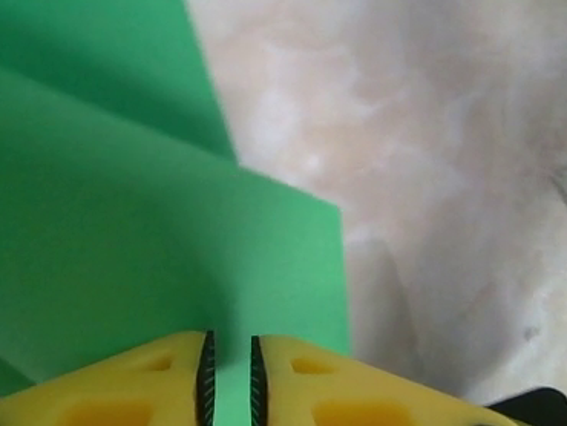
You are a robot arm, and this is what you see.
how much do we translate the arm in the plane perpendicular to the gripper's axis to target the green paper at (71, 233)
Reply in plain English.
Slide 0.024 m left and 0.021 m up.
